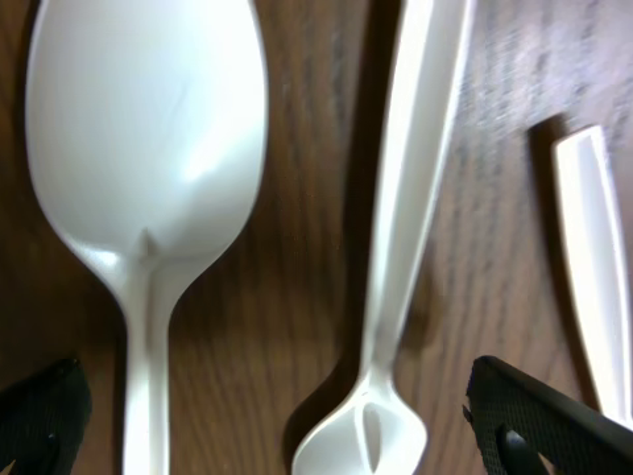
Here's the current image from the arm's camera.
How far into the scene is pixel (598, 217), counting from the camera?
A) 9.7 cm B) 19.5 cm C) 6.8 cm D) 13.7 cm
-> A) 9.7 cm
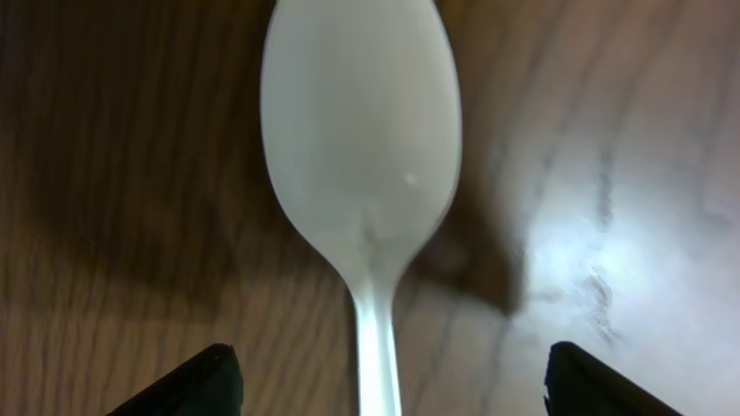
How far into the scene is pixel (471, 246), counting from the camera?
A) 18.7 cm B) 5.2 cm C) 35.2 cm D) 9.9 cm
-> D) 9.9 cm
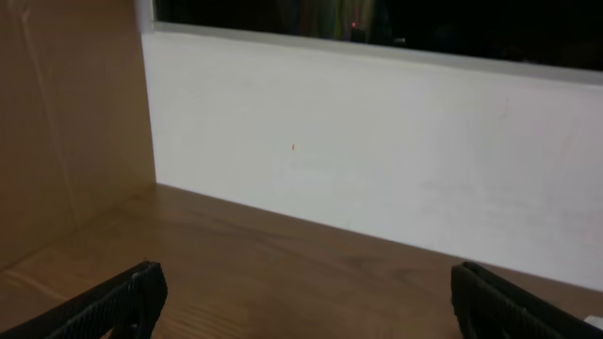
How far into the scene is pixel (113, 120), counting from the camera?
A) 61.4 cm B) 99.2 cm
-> A) 61.4 cm
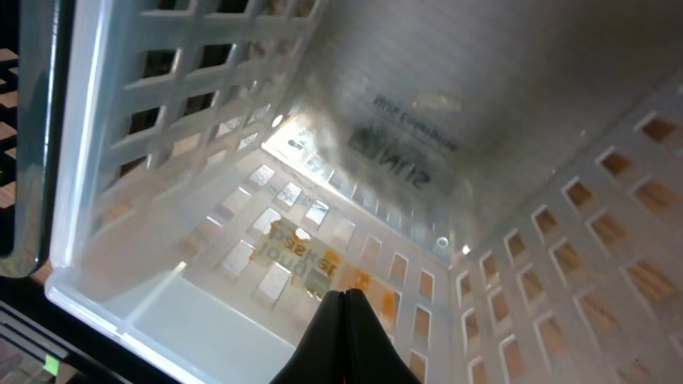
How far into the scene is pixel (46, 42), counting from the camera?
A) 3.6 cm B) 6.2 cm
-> B) 6.2 cm
